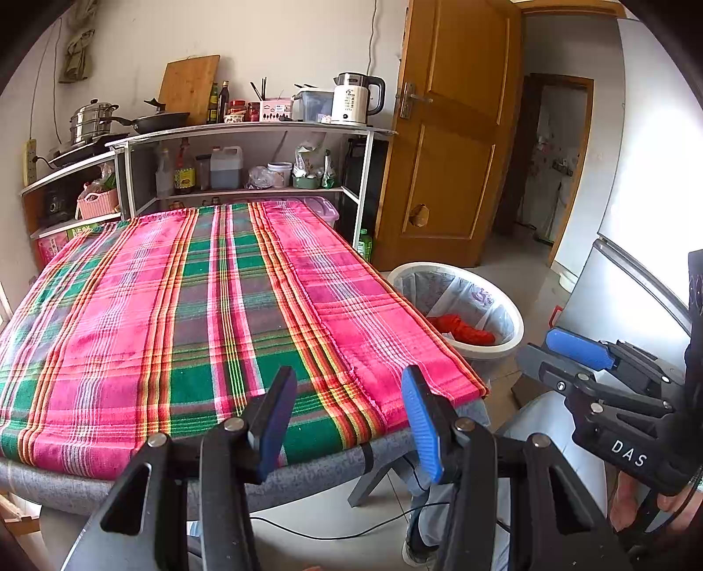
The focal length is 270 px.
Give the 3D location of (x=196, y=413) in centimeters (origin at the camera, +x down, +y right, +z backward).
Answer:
(7.9, -10.6, -15.8)

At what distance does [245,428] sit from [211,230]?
0.439m

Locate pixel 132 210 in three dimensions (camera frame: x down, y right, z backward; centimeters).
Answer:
(-37.7, -88.3, -80.1)

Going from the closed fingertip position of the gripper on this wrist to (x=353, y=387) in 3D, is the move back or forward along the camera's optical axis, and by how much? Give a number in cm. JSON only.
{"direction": "forward", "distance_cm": 6.5}

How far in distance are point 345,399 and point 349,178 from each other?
1.323 metres

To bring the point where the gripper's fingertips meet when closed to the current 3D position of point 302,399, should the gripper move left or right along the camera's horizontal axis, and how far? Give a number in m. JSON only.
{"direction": "left", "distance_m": 0.032}

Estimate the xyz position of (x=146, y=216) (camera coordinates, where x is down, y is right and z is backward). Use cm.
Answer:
(-19.2, -45.1, -46.1)

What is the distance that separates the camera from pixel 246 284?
0.300 meters

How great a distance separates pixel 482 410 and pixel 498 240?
264.7 cm

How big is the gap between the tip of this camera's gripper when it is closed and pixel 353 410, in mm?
61

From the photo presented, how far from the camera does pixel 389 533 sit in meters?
0.445

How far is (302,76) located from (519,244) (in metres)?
2.576

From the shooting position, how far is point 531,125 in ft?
6.175

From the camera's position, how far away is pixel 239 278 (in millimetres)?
307

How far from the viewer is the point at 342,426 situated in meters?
0.162

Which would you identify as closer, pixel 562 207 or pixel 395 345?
pixel 395 345

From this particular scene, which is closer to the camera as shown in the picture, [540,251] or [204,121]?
[204,121]

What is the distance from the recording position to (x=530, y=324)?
4.027 feet

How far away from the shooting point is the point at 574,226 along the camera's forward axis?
1.690 meters

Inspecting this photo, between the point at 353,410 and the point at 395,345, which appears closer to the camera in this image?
the point at 353,410

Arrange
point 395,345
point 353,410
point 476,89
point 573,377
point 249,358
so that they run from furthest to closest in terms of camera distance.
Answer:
1. point 476,89
2. point 395,345
3. point 249,358
4. point 353,410
5. point 573,377

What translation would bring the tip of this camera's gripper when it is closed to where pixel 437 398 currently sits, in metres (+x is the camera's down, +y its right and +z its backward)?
(0.001, 0.034, 0.039)

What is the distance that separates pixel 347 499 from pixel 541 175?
363.3 centimetres

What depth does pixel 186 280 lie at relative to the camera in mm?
293

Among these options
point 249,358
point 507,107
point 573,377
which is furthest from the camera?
point 507,107

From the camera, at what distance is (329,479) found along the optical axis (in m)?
0.148

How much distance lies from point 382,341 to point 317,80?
146.9cm
